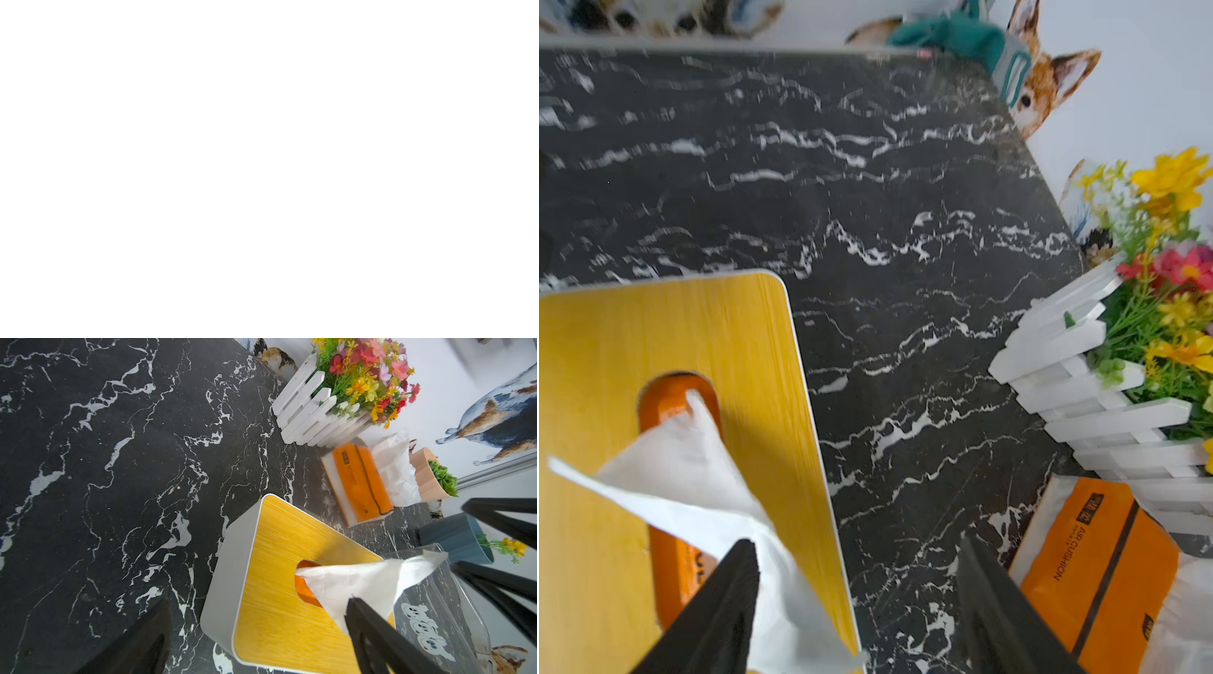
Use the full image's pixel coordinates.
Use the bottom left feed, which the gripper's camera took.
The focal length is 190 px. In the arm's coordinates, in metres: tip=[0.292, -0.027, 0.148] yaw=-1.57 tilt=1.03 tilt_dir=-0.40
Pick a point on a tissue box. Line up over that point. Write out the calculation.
Tissue box: pixel (279, 570)
Where the gripper would land: (191, 603)
Offset right in the picture ≈ 0.045 m
Offset up in the picture ≈ 0.024 m
Picture right, in the arm's axes = (cos(yaw), sin(yaw)) = (cos(-1.57), sin(-1.57)) = (0.001, -1.000)
Picture up, in the arm's axes = (-sin(yaw), cos(yaw)) = (1.000, 0.001)
Move = offset right × picture right + offset up × picture up = 0.045 × (0.001, -1.000) + 0.024 × (1.000, 0.001) = (0.024, -0.045) m
Goal = tip + move = (0.292, -0.027) + (0.024, -0.045) = (0.316, -0.072) m
Distance to move = √(0.024² + (-0.045)²) = 0.051 m
Lined up already (within 0.02 m)? 0.051 ≥ 0.02, so no
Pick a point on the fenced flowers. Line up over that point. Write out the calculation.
Fenced flowers: pixel (314, 410)
Where the gripper would land: (191, 603)
Offset right in the picture ≈ 0.137 m
Offset up in the picture ≈ 0.270 m
Picture right, in the arm's axes = (cos(yaw), sin(yaw)) = (cos(-1.57), sin(-1.57)) = (0.001, -1.000)
Picture up, in the arm's axes = (-sin(yaw), cos(yaw)) = (1.000, 0.001)
Move = offset right × picture right + offset up × picture up = 0.137 × (0.001, -1.000) + 0.270 × (1.000, 0.001) = (0.270, -0.137) m
Goal = tip + move = (0.292, -0.027) + (0.270, -0.137) = (0.562, -0.164) m
Distance to move = √(0.270² + (-0.137)²) = 0.303 m
Lined up already (within 0.02 m)? 0.303 ≥ 0.02, so no
